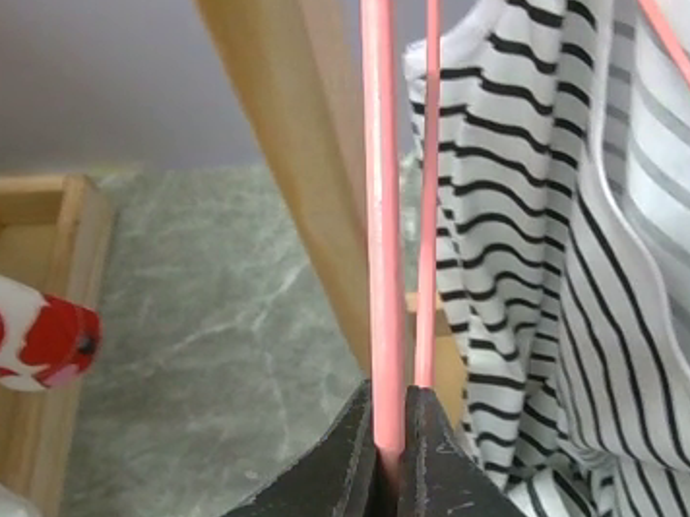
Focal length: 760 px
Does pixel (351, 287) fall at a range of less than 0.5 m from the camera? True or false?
True.
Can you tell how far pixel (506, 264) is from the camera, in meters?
0.361 m from the camera.
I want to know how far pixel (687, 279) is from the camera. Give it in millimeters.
Depth: 242 mm.
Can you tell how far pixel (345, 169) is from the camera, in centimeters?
Its depth is about 17.0 cm.
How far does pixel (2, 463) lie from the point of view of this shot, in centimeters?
Roughly 53.0 cm from the viewpoint.
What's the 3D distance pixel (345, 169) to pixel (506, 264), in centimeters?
20.7 cm
